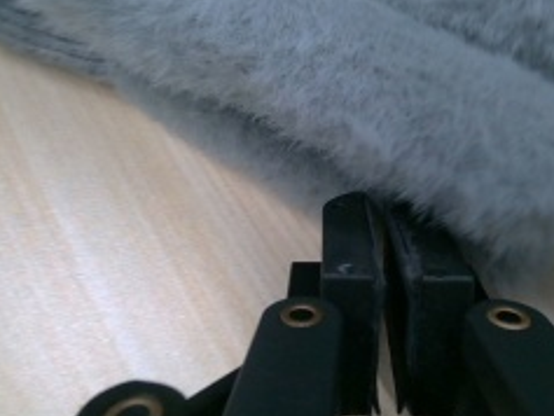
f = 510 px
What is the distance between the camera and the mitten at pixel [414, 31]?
roughly 8.6 cm
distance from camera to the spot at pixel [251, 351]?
roughly 6.3 cm
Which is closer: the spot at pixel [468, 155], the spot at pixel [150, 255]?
the spot at pixel [468, 155]
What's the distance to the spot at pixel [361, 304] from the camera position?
roughly 7.2 cm
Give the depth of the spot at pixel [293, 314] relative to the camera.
roughly 7.1 cm
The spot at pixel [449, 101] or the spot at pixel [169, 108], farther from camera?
the spot at pixel [169, 108]
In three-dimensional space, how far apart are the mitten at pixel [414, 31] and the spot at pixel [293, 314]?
roughly 5.3 cm
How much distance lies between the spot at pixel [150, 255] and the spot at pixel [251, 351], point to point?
roughly 6.9 cm
